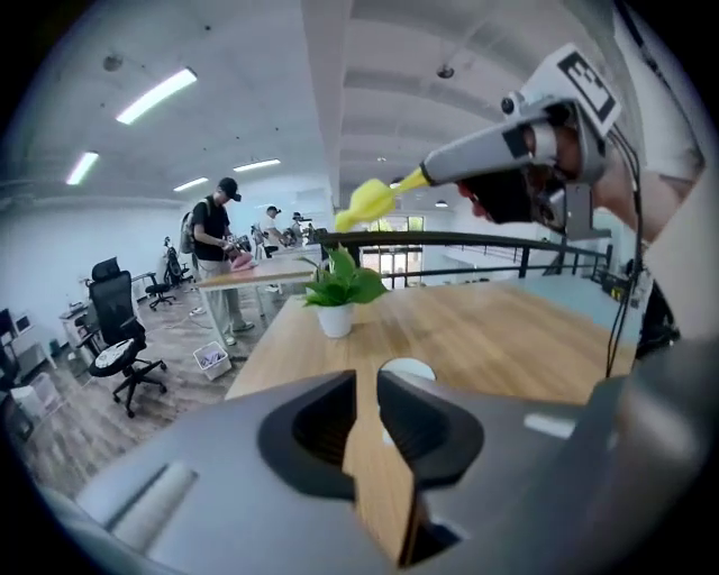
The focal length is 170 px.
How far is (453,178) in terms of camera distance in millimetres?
106

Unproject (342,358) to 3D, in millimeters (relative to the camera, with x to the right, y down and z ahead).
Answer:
(-54, 167, 381)

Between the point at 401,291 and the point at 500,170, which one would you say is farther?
the point at 401,291

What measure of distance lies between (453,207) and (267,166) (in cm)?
694.5

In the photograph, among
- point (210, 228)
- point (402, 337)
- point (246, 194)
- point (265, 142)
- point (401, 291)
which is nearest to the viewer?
point (402, 337)

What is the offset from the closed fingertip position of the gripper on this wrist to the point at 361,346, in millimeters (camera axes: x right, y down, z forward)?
(-18, 98, 315)

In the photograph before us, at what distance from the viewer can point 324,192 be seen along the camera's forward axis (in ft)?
15.26

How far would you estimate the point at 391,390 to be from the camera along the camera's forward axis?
8.9cm

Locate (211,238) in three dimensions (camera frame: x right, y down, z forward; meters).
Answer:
(-1.428, -0.460, 1.240)

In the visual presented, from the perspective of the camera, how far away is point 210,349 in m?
1.30

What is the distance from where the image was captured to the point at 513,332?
1.385 ft

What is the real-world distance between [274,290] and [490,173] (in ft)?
11.72

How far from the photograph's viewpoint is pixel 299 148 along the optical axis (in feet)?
11.49

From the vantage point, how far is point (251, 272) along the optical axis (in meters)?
1.31

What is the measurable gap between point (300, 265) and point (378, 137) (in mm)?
4171

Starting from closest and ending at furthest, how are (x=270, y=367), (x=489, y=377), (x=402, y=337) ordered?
(x=489, y=377) → (x=270, y=367) → (x=402, y=337)

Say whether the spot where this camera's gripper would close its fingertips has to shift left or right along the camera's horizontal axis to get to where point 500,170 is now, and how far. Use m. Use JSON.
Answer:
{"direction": "right", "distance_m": 0.087}

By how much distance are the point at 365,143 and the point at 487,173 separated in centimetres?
510.2

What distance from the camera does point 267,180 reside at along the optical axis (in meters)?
4.12

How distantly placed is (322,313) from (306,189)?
207.54 inches

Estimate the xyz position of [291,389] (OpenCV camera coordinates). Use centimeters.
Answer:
(-3.5, 4.9, 7.1)

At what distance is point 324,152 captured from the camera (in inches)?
79.51

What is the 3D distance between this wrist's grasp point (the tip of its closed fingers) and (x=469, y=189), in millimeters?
170

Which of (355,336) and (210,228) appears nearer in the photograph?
(355,336)

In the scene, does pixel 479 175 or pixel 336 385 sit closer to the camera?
pixel 336 385

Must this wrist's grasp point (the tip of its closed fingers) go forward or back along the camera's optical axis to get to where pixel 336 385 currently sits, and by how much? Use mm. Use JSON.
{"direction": "back", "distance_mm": 26}

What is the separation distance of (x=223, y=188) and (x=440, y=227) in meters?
7.27
